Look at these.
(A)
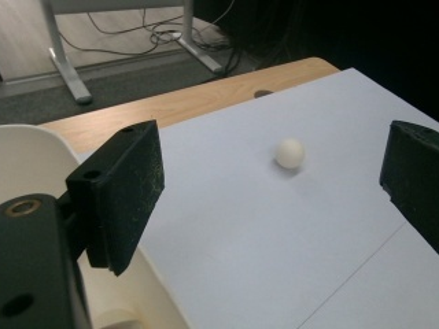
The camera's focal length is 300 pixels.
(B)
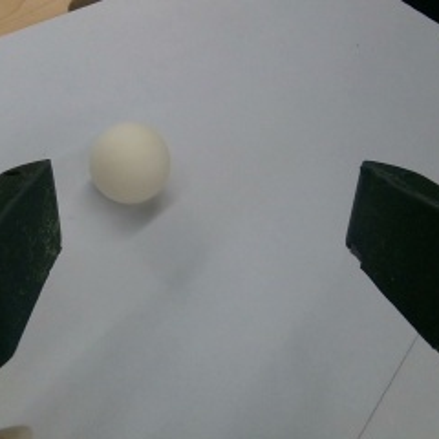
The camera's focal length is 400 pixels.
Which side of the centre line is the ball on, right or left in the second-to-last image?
Right

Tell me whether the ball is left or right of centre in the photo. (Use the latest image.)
Left

